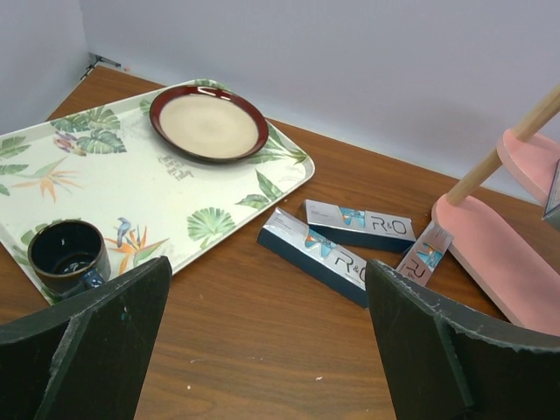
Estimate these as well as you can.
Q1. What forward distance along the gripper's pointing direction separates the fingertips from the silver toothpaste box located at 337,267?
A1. 17.4 centimetres

